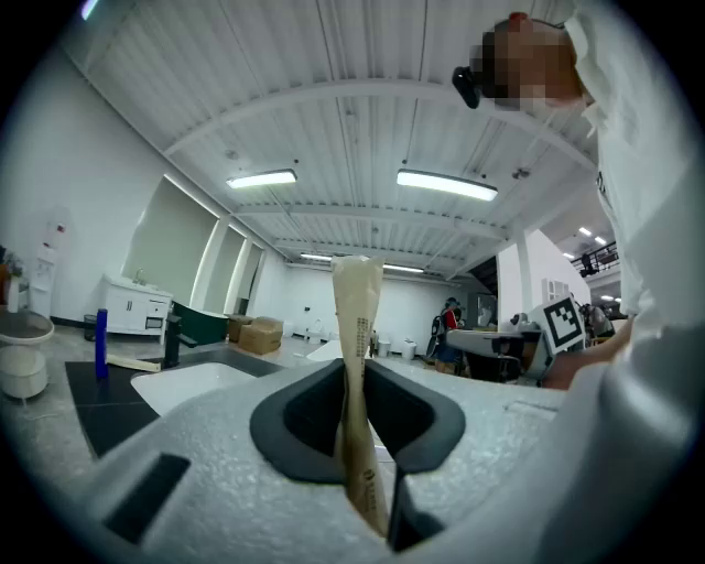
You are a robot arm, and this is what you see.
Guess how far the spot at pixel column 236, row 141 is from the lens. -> 5.1 feet.
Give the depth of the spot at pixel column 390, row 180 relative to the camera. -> 6.9 feet.
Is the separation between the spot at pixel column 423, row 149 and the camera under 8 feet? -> Yes.
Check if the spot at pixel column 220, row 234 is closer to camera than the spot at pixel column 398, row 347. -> Yes.
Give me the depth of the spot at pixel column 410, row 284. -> 16.8 feet.
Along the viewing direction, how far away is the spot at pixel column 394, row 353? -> 15.6 feet.
